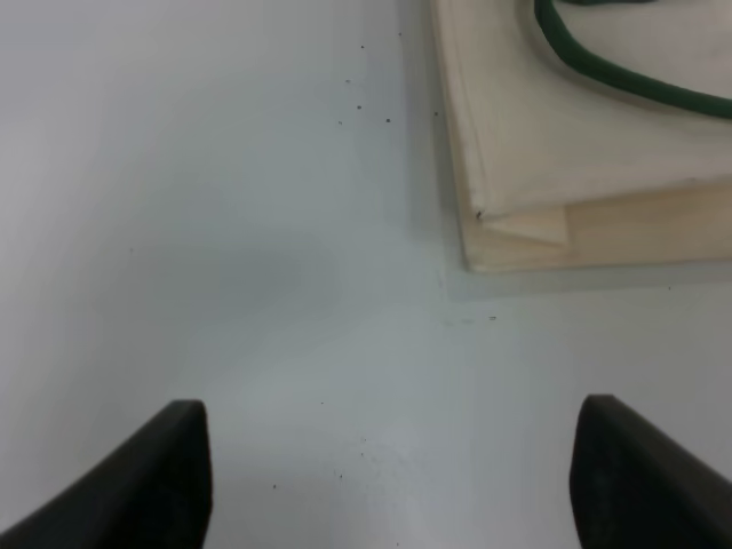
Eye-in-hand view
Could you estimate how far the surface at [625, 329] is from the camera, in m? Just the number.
0.385
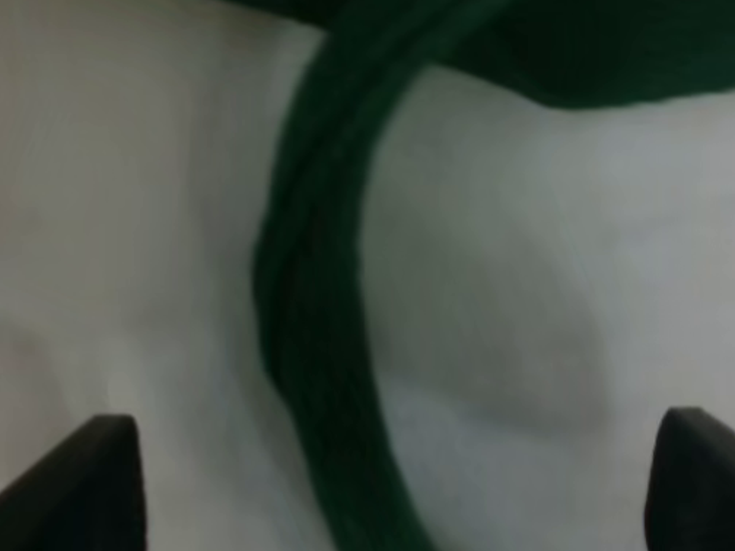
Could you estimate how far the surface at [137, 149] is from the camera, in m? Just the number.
0.159
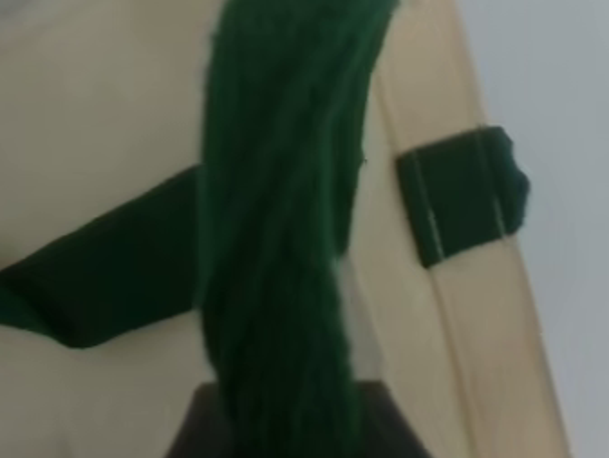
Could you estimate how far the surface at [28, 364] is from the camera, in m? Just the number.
0.409
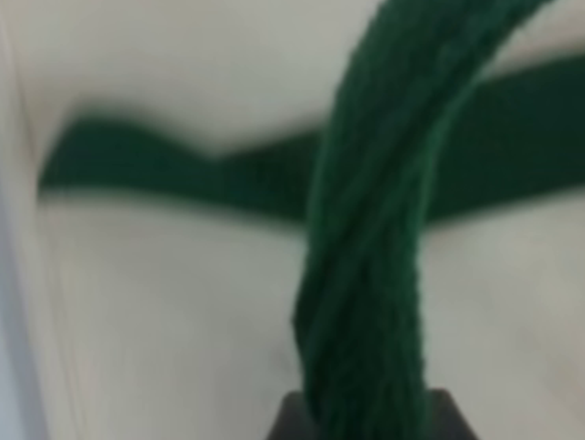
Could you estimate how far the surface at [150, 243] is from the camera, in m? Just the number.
0.324
